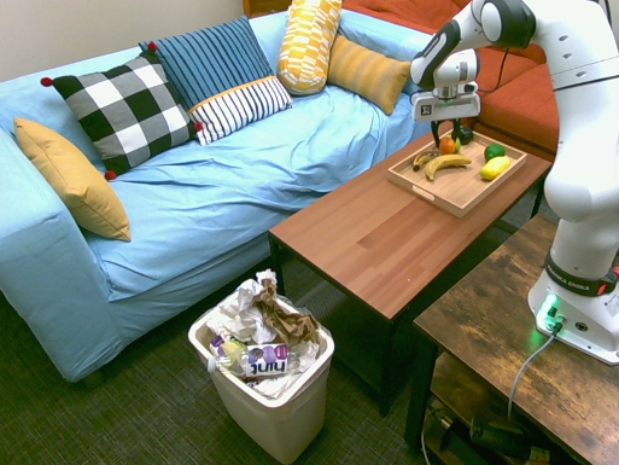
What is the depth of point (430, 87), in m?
1.225
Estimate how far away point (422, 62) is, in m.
1.189
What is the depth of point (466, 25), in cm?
103.5
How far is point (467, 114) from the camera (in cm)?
140.2
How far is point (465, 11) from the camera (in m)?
1.041
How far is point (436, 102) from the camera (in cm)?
137.7
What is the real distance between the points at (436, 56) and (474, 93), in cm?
28.4
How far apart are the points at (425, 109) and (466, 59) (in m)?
0.213
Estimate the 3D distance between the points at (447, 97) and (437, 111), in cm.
5.3
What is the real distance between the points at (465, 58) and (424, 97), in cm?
18.9
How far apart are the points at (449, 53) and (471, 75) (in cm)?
15.5
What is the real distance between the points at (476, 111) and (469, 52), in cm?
22.7
